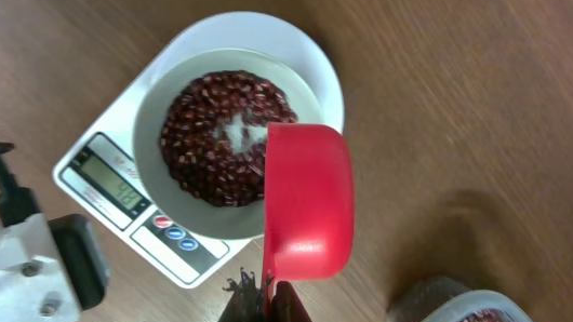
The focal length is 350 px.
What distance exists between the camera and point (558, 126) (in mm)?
337

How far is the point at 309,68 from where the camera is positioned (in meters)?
0.255

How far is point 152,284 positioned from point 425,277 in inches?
10.35

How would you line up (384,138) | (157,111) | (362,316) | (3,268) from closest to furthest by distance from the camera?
1. (3,268)
2. (157,111)
3. (384,138)
4. (362,316)

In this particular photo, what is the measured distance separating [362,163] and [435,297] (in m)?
0.133

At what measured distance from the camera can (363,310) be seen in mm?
349

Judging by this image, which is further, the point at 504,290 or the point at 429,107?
the point at 504,290

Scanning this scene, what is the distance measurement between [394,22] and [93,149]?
262mm

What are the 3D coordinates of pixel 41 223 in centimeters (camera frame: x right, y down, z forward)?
(-10.4, 2.6, 14.3)

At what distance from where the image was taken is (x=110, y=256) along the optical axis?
304 millimetres

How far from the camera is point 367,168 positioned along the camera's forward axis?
318mm

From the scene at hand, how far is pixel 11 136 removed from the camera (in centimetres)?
27.2

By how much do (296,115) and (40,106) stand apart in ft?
0.674

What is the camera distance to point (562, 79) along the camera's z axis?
327mm

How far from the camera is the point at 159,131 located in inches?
9.11

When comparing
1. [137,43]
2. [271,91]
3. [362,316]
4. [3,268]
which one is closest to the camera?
[3,268]

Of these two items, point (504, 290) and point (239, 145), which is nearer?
point (239, 145)

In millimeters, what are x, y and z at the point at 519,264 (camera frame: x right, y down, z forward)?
(236, 105, 362)

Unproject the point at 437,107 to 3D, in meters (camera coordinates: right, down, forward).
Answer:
(0.132, -0.047, 0.316)

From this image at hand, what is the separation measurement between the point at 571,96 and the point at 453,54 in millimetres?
124

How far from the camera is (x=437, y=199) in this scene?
0.334 metres

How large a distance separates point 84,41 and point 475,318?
39.6 cm

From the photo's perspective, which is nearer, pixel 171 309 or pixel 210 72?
pixel 210 72
